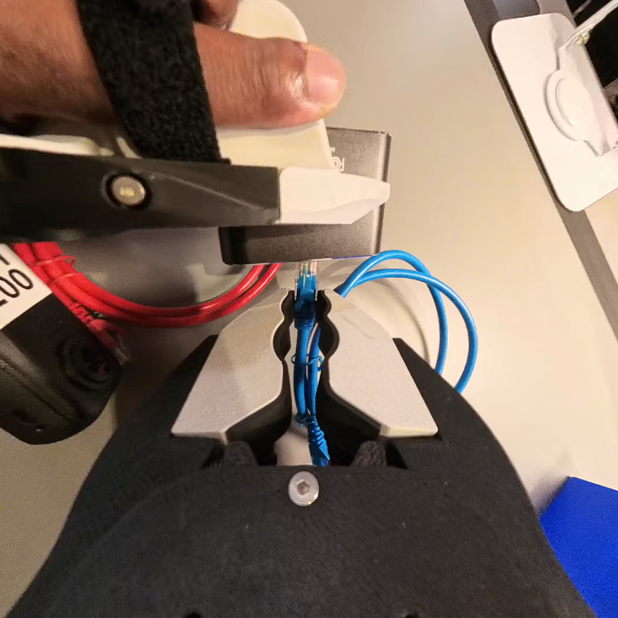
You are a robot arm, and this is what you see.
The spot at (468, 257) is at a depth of 0.24 m.
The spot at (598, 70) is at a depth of 1.11 m.
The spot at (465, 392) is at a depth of 0.23 m.
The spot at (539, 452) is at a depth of 0.25 m.
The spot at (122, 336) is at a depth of 0.15 m.
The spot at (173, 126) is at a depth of 0.06 m.
